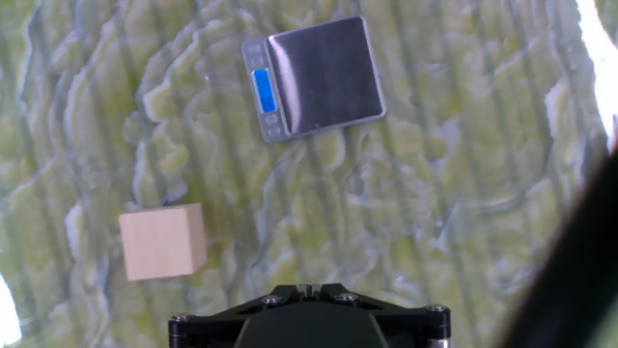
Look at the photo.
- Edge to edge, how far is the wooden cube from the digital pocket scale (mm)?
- 91 mm.
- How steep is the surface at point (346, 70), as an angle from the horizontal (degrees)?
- 0 deg.
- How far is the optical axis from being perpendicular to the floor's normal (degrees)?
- 89 deg.
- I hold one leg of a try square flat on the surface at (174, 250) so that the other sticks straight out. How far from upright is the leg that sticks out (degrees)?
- 2 deg.
